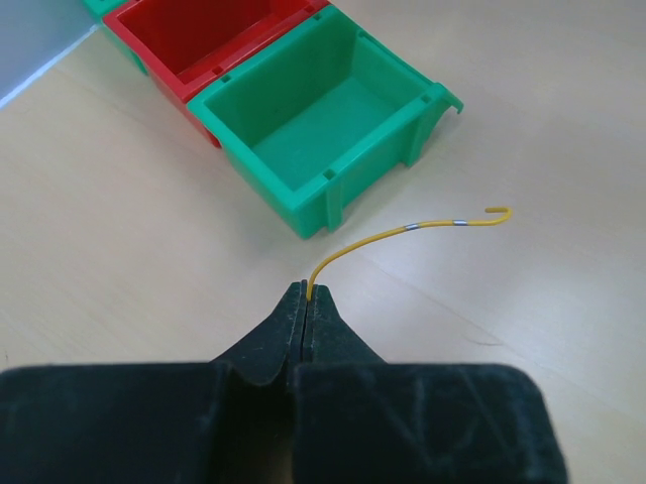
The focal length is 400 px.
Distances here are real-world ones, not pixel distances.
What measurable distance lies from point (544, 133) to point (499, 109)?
1.77 inches

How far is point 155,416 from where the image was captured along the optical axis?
0.104ft

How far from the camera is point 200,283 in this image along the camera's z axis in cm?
31.1

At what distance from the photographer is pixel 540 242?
31.0 centimetres

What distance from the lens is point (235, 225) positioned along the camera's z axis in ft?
1.07

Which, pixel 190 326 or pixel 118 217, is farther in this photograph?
pixel 118 217

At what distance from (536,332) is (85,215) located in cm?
37.6

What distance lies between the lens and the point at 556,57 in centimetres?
37.6

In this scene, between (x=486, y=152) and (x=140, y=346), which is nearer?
(x=140, y=346)

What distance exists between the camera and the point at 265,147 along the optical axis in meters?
0.35

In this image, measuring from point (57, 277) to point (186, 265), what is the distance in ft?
0.35

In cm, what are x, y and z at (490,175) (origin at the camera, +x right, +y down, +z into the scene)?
(13.9, -6.1, 33.3)

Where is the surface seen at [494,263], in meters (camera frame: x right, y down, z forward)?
(0.130, 0.012, 0.305)

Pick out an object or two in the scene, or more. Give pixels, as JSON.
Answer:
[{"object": "yellow cable", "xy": [384, 234]}]

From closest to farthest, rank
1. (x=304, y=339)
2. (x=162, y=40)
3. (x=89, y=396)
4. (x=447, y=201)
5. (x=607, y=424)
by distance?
(x=89, y=396)
(x=304, y=339)
(x=607, y=424)
(x=447, y=201)
(x=162, y=40)

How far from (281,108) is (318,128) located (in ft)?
0.12

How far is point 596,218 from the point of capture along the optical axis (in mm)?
315

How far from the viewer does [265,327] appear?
0.10 meters
